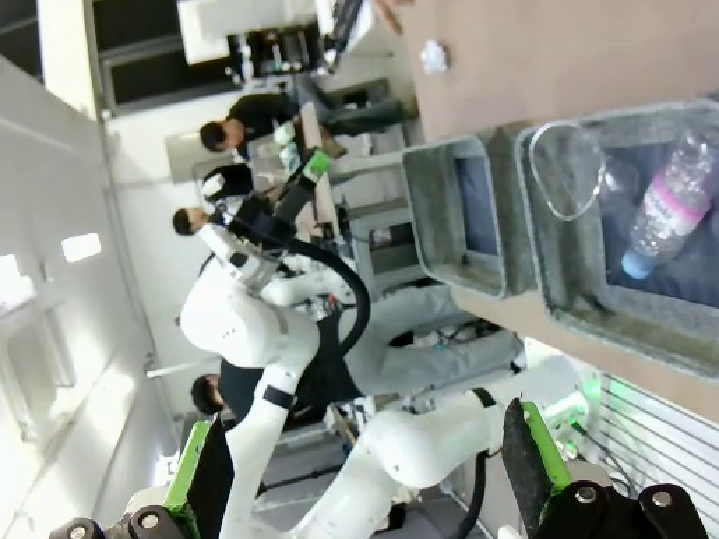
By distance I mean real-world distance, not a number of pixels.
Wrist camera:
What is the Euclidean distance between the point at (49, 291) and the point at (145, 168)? 3.18 m
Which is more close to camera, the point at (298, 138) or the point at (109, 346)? The point at (298, 138)
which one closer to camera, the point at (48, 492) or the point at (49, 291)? The point at (48, 492)
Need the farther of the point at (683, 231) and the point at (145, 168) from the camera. The point at (145, 168)
